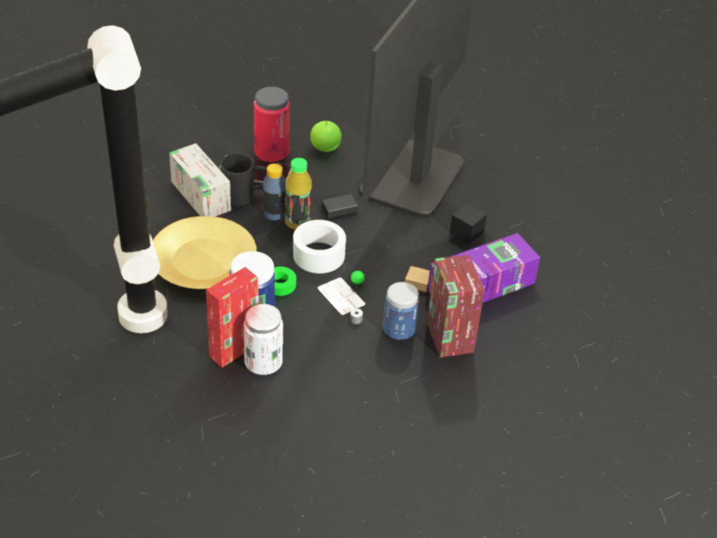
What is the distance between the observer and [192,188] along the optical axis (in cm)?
243.3

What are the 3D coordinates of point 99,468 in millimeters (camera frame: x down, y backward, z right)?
(329, -1987, -429)

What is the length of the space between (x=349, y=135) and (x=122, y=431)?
932 millimetres

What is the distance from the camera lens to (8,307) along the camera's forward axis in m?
2.241

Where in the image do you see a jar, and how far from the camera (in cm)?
(400, 311), 217.3 cm

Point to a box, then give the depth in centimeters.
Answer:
(230, 314), 208.6 centimeters

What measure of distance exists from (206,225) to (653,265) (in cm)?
90.2

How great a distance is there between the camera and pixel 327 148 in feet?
8.524

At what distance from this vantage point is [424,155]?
2496mm

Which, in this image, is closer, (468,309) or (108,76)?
(108,76)

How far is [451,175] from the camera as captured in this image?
101.29 inches

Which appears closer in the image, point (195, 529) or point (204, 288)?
point (195, 529)

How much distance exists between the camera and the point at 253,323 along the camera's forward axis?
2.075 metres

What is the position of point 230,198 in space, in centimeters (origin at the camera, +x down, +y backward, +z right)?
(-14.5, -247.1, -26.3)

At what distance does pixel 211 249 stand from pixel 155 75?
620 millimetres

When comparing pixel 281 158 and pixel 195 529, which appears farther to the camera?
pixel 281 158

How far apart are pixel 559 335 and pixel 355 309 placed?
1.271 ft

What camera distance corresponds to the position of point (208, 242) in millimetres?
2392

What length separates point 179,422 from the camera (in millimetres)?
2064
